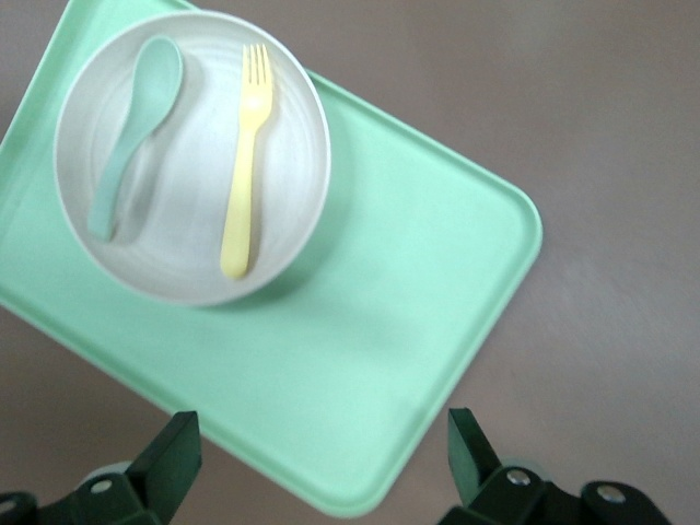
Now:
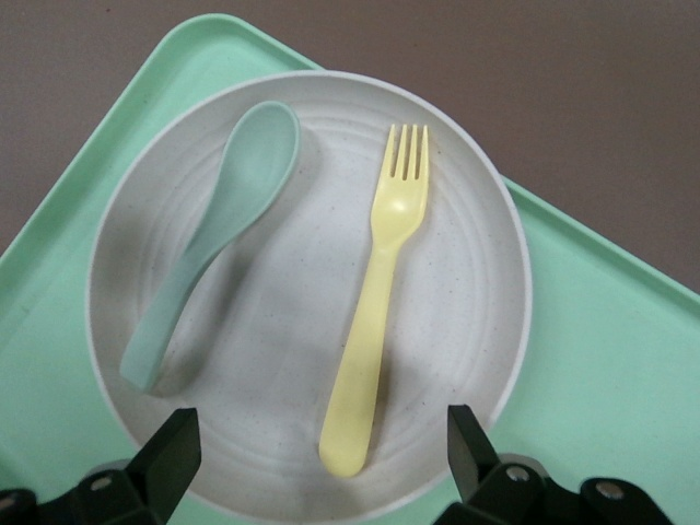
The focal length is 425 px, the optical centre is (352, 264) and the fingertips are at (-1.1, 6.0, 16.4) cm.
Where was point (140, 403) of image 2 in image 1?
[106, 249]
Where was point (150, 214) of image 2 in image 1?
[89, 125]
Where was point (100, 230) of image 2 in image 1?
[56, 140]
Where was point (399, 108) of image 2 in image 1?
[247, 35]
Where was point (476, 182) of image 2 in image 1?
[299, 82]
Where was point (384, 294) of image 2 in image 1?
[249, 164]
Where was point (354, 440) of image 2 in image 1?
[239, 256]
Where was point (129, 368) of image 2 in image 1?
[93, 224]
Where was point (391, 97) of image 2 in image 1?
[240, 28]
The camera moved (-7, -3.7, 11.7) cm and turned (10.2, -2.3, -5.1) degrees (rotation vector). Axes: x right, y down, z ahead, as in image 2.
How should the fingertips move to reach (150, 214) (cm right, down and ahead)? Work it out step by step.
In image 1: (89, 125)
Lens distortion: small, but there's too little parallax to triangulate reliably
Estimated depth ≈ 20.8 cm
Right of the camera = (x - centre x) · depth / focal length = (150 - 352) · 20.8 / 425 = -9.9 cm
Down from the camera = (y - centre y) · depth / focal length = (214 - 264) · 20.8 / 425 = -2.4 cm
Offset = (right, down, depth) - fingertips = (-9.9, -2.4, 20.8) - (-1.1, 6.0, 16.4) = (-8.8, -8.4, 4.4) cm
Between the fingers? no
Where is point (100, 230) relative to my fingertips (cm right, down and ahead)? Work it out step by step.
In image 1: (56, 140)
Lens distortion: small, but there's too little parallax to triangulate reliably
Estimated depth ≈ 19.4 cm
Right of the camera ≈ -11.7 cm
Down from the camera ≈ -1.6 cm
Offset = (right, down, depth) - fingertips = (-11.7, -1.6, 19.4) - (-1.1, 6.0, 16.4) = (-10.6, -7.6, 3.0) cm
Between the fingers? no
